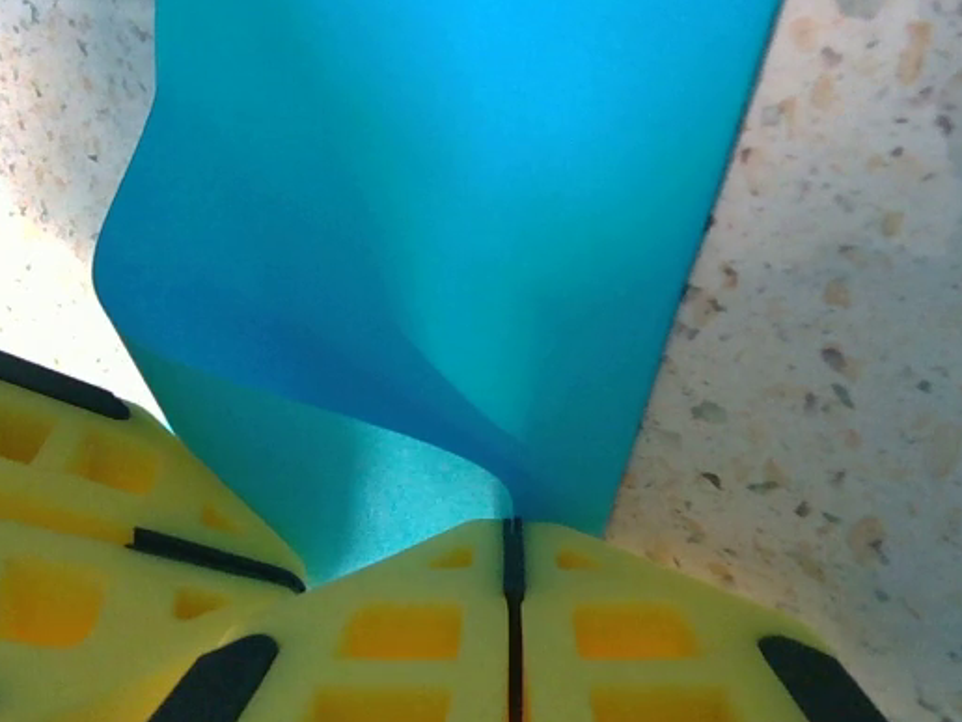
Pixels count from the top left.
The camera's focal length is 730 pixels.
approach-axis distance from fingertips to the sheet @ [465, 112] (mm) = 18
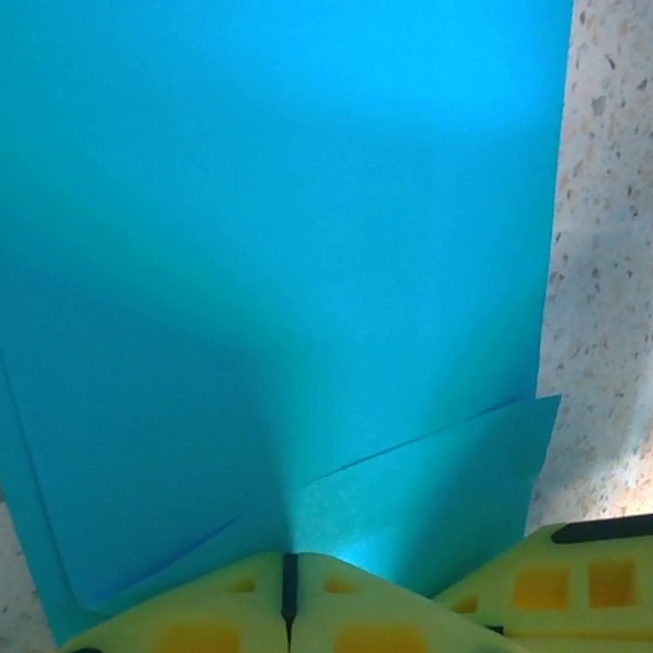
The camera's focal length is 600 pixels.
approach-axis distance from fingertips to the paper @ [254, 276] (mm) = 6
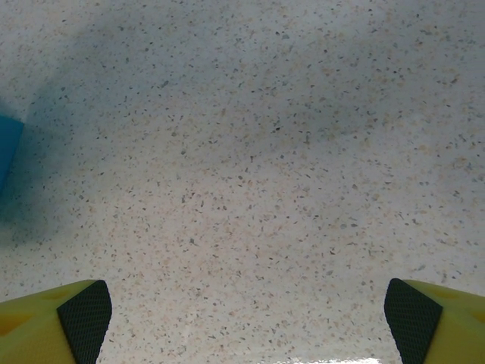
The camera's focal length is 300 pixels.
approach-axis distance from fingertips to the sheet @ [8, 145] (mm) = 195
